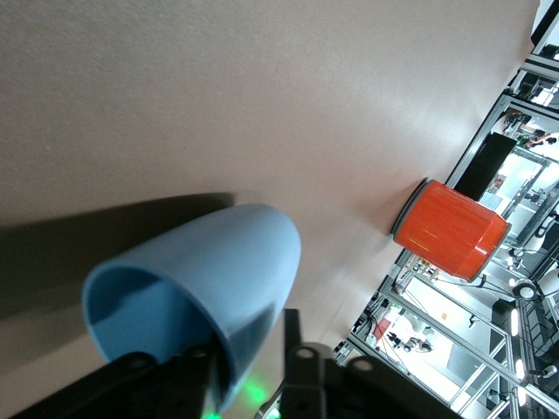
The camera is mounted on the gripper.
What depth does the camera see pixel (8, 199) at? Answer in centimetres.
About 10.7 centimetres
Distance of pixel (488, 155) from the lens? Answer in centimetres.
About 146.0 centimetres
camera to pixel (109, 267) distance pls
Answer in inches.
About 4.7 inches
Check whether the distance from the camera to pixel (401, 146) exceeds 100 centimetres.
Nope
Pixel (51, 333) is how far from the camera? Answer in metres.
About 0.150 metres
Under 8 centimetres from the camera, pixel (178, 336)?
Nope
